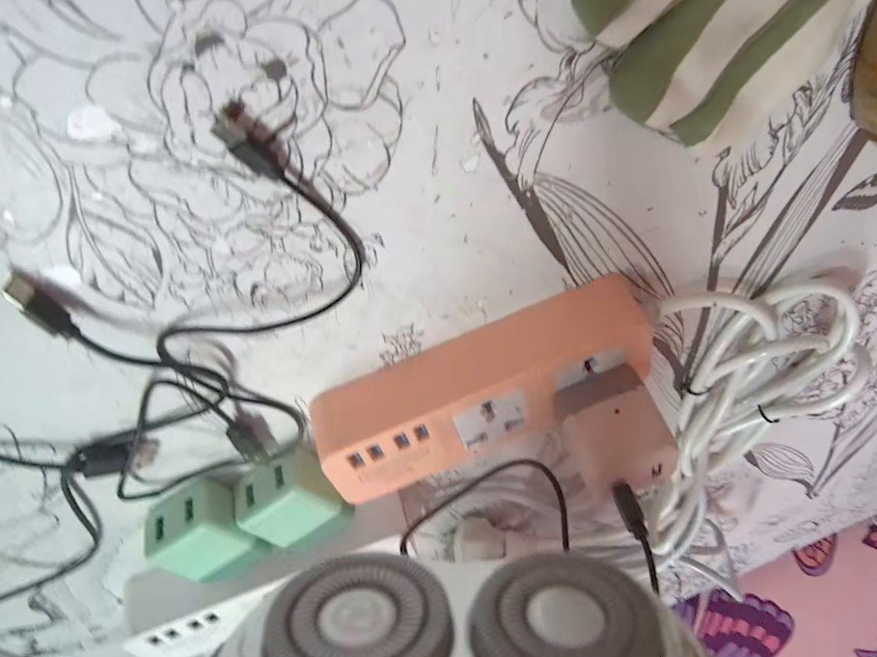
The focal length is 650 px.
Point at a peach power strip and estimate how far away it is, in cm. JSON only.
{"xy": [414, 417], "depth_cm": 28.2}
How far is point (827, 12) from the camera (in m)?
0.22
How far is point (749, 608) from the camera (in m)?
0.78
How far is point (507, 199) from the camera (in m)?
0.25
